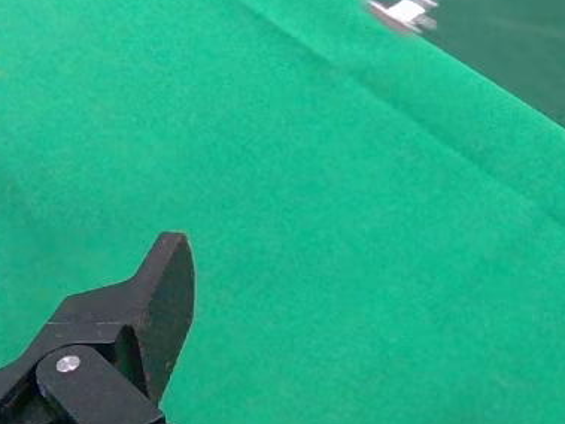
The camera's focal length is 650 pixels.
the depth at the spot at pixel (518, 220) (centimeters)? Approximately 50.5 cm.
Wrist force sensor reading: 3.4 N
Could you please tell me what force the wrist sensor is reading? The wrist force sensor is reading 3.4 N.
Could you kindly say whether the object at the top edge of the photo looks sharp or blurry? It looks blurry.
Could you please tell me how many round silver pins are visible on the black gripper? There is one round silver pin visible on the gripper.
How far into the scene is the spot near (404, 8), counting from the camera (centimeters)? Its depth is about 67.4 cm.
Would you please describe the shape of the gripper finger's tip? The finger narrows to a blunt, wedge-like tip.
